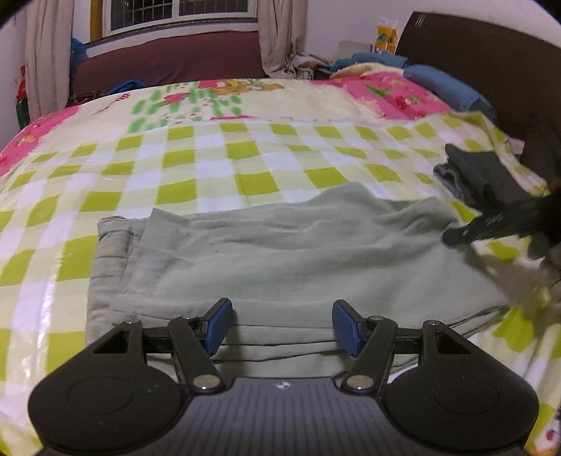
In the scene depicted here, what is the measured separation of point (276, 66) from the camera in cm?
175.3

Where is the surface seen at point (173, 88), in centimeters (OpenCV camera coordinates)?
(-43.9, -62.4, 86.1)

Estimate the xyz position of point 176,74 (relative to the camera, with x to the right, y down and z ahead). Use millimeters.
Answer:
(-810, -1287, 1593)

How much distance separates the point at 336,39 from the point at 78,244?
2522mm

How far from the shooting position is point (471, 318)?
0.612 ft

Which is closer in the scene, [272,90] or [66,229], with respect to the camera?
[66,229]

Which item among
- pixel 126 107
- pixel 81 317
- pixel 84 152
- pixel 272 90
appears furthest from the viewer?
pixel 272 90

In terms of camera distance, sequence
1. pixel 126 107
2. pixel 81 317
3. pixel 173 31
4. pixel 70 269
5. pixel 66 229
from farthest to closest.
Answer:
pixel 173 31 → pixel 126 107 → pixel 66 229 → pixel 70 269 → pixel 81 317

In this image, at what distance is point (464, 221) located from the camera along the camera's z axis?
13.62 inches

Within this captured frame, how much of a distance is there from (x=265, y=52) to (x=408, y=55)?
112.8 cm

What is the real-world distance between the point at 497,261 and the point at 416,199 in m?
0.163

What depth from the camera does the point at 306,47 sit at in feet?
6.073

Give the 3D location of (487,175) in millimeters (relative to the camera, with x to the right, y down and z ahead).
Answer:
(432, -141, 409)

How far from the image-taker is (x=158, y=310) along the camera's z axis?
0.522ft

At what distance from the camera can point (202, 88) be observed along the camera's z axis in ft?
2.811

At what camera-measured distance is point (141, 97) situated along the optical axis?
78.4 cm

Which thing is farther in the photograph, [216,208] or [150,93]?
[150,93]

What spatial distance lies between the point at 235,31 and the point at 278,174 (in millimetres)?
1985

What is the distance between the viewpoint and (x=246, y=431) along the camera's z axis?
0.144 ft

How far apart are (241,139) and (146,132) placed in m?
0.229

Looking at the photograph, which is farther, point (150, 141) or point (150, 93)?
point (150, 93)

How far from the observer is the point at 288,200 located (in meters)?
0.338

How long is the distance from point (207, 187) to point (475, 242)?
1.261 feet
